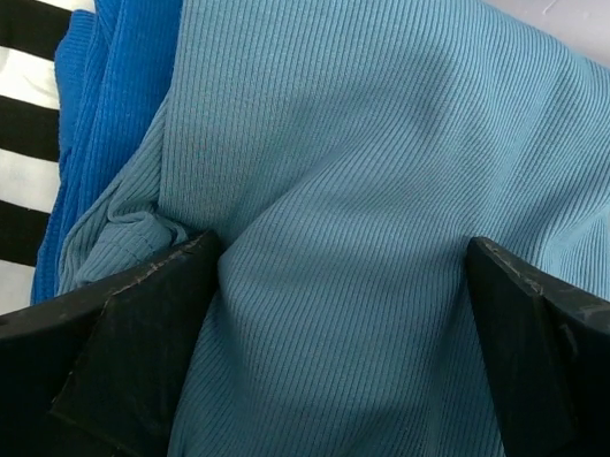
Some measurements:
The distance separating the blue cloth at <116, 52> from the fingertips is 86 millimetres.
